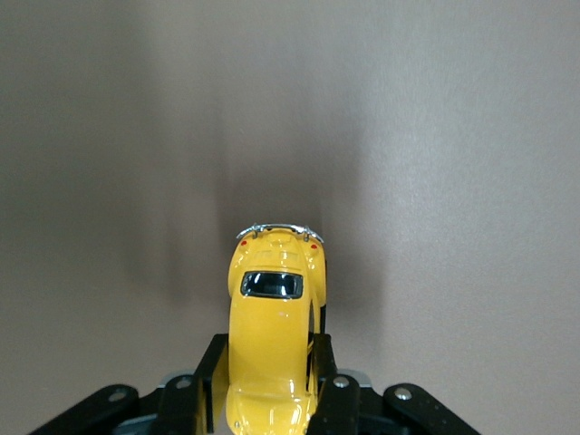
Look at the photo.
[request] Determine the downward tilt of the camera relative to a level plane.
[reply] 78°
